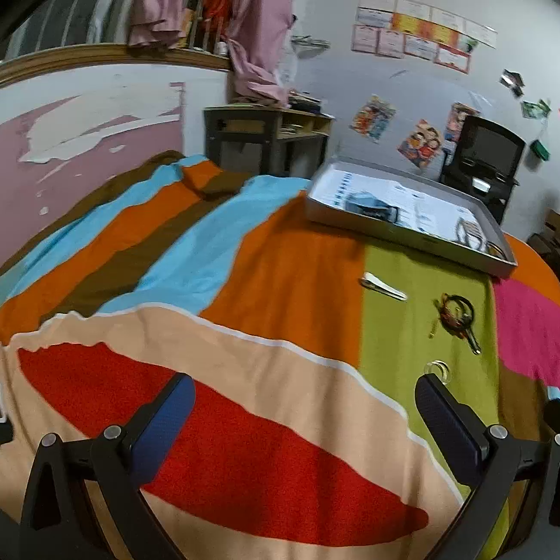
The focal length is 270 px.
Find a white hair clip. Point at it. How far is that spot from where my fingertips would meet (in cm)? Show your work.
Where the fingertips would meet: at (305, 369), depth ≈ 13.1 cm
White hair clip: at (382, 285), depth ≈ 30.6 cm
Forward = object depth − fingertip depth = 30.6 − 13.1 = 17.5 cm
Right of the fingertips ≈ 9.0 cm
Down from the fingertips ≈ -5.2 cm
Distance = √(forward² + right² + down²) = √(17.5² + 9.0² + (-5.2)²) = 20.4 cm
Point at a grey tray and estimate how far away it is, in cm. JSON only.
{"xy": [409, 236], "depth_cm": 33.4}
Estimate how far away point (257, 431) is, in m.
0.199
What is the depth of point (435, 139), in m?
1.644
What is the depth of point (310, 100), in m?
1.388
